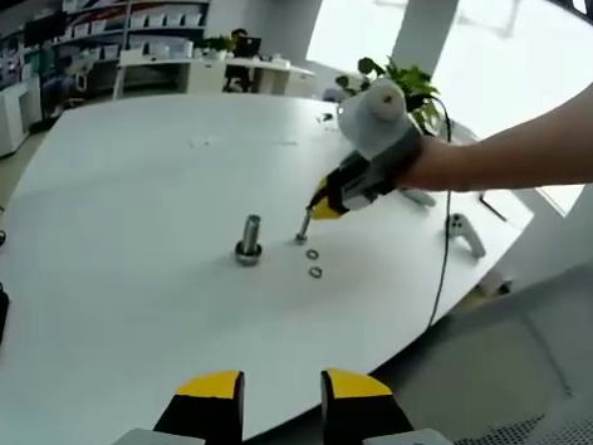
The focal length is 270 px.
What depth would a depth sensor at the camera report for the spot at (466, 205)?
79 cm
Between the spot at (235, 177) and the spot at (474, 107), what's closest to the camera?
The spot at (235, 177)
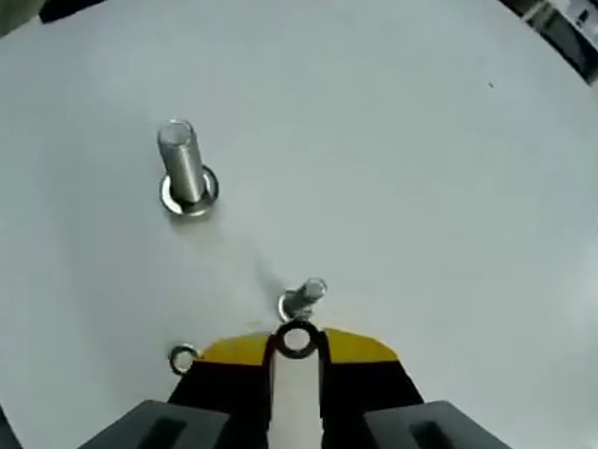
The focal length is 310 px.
What depth would a depth sensor at the camera report for the spot at (384, 23)?
33 cm
Between the spot at (472, 160) and the spot at (488, 381), what's closest to the camera?
The spot at (488, 381)
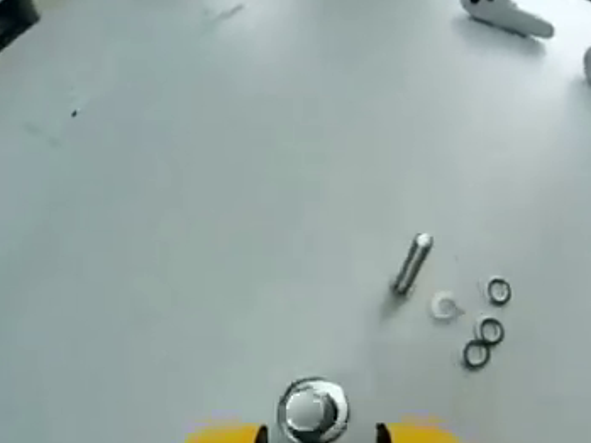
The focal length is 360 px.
What depth would a depth sensor at the camera report for the spot at (503, 271)?
21 cm
Between the spot at (376, 88) and the spot at (93, 344), what's closest to the camera?
The spot at (93, 344)
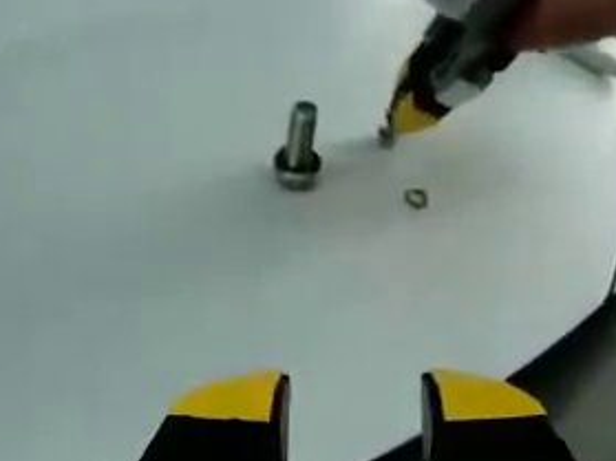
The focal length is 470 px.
What depth would a depth sensor at the camera report for the spot at (160, 376)?
26 cm
Between the spot at (489, 345) and the spot at (263, 159), what's closest to the camera?
The spot at (489, 345)
